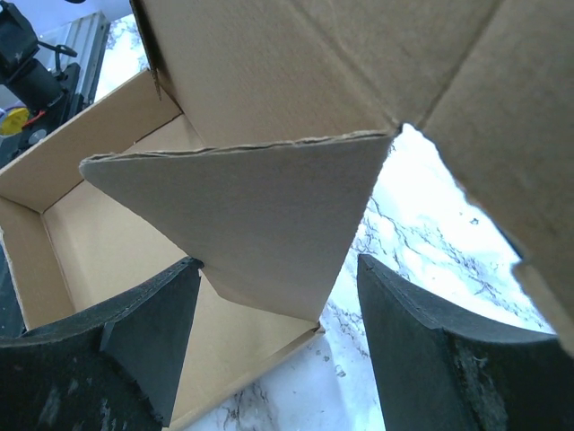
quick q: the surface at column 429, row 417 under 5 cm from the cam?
No.
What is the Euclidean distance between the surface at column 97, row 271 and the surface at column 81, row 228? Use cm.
5.3
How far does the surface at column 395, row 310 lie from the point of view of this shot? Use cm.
9.4
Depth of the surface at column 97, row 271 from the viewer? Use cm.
32.2
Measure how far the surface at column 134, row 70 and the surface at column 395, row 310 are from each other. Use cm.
62.2
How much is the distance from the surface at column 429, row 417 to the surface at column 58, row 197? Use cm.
39.9
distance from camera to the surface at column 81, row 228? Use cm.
34.5
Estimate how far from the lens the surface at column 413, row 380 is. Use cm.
8.1
